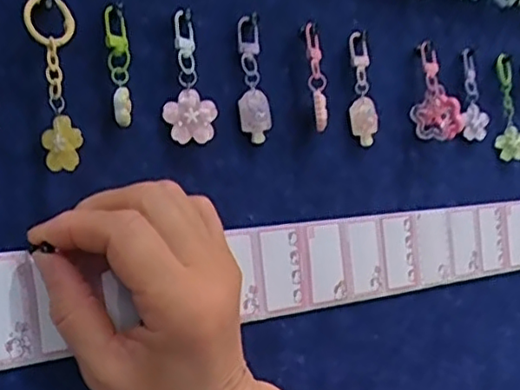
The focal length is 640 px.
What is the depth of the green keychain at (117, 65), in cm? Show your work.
Edges: (113, 3), (126, 127)
True size: about 6.1 cm
Apparent size = sqrt((126 - 113)^2 + (127 - 3)^2) = 125 px
Depth = focal length * true size / apparent size = 640 * 6.1 / 125 = 31.2 cm
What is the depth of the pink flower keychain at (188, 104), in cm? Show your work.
Edges: (176, 12), (210, 140)
True size: about 6.9 cm
Apparent size = sqrt((210 - 176)^2 + (140 - 12)^2) = 132 px
Depth = focal length * true size / apparent size = 640 * 6.9 / 132 = 33.5 cm
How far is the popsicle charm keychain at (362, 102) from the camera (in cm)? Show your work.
Edges: (351, 33), (368, 147)
True size: about 7.2 cm
Apparent size = sqrt((368 - 351)^2 + (147 - 33)^2) = 115 px
Depth = focal length * true size / apparent size = 640 * 7.2 / 115 = 40.1 cm
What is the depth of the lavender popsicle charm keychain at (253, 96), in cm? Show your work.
Edges: (241, 17), (259, 145)
True size: about 7.1 cm
Apparent size = sqrt((259 - 241)^2 + (145 - 17)^2) = 129 px
Depth = focal length * true size / apparent size = 640 * 7.1 / 129 = 35.2 cm
